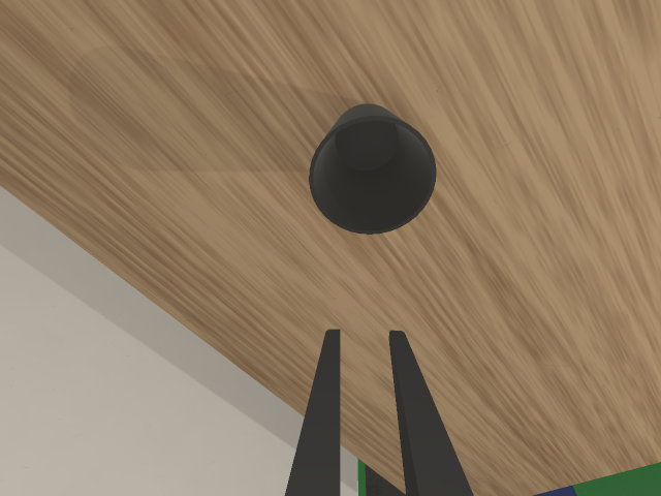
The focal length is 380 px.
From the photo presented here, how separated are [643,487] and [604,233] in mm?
2488

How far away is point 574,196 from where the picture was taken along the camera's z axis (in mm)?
357

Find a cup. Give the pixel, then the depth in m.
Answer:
(372,172), 0.343 m

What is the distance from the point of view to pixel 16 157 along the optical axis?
35.5 centimetres

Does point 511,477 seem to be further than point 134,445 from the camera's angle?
Yes

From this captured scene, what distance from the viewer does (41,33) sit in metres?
0.297

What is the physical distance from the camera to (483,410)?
544 millimetres

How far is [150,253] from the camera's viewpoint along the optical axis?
411 millimetres

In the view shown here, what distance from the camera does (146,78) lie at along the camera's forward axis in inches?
12.30

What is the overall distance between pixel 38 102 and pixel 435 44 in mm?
335

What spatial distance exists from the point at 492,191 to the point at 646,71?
14.1 cm

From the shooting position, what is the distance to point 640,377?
494 millimetres

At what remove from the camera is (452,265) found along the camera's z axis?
405mm

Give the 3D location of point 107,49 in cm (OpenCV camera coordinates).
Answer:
(-17.7, -15.8, 30.1)

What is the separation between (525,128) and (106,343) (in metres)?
0.628

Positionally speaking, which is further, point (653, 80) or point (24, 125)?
point (24, 125)

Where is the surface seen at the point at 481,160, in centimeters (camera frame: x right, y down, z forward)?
(13.6, -7.8, 34.1)

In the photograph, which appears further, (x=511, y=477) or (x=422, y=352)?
(x=511, y=477)
